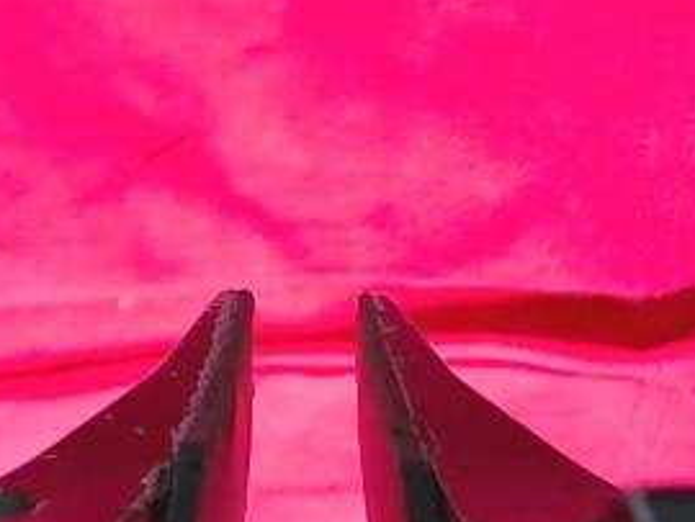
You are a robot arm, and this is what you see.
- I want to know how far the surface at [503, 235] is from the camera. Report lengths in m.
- The depth is 0.19 metres.
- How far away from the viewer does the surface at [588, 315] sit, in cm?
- Somewhere near 20 centimetres.
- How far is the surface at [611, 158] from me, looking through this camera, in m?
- It's about 0.19 metres away.
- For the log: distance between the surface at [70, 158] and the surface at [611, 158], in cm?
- About 10 centimetres apart.
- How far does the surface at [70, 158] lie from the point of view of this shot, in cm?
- Approximately 18 centimetres.
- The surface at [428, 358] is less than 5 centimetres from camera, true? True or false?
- False.
